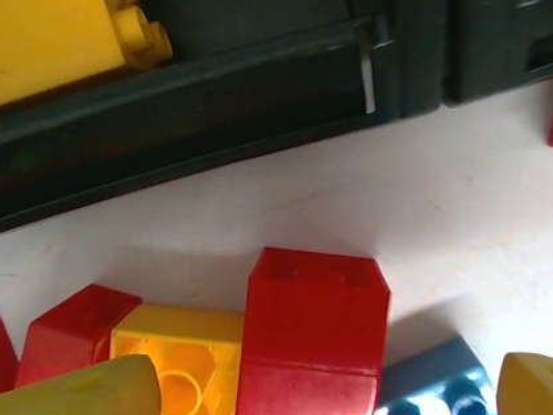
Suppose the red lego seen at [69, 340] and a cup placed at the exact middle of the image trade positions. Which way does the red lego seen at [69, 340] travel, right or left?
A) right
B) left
A)

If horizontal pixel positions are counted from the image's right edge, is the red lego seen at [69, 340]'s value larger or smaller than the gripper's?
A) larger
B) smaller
A)

